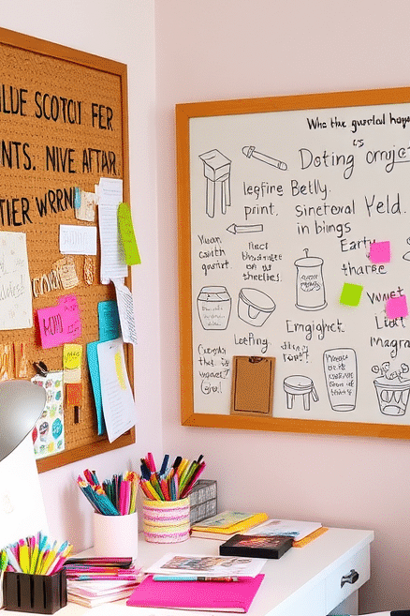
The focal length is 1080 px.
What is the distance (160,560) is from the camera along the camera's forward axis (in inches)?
96.5

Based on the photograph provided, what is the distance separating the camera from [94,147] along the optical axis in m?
2.67

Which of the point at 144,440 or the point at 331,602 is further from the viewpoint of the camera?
the point at 144,440

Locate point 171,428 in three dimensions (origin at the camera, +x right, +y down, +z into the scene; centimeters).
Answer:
(-9, 34, 301)

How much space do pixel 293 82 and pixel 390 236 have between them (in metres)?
0.48

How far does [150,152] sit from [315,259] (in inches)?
21.5

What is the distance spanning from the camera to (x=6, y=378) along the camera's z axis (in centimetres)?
233

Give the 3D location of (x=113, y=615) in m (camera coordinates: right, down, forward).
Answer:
(-0.18, 0.59, 2.05)

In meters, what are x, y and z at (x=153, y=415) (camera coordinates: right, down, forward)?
(-0.14, 0.30, 2.98)

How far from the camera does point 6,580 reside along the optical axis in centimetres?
210

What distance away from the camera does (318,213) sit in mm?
2766

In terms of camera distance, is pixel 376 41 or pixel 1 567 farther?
pixel 376 41

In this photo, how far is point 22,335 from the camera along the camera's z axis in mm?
2376

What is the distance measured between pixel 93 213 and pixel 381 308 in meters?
0.75

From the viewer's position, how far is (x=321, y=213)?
2.76 meters

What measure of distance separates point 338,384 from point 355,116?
67 centimetres

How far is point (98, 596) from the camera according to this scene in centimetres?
216

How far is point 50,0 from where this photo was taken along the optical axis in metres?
2.52

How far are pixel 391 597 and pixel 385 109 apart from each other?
1.23 m

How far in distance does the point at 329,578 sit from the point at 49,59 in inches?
52.4

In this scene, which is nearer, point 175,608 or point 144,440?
point 175,608
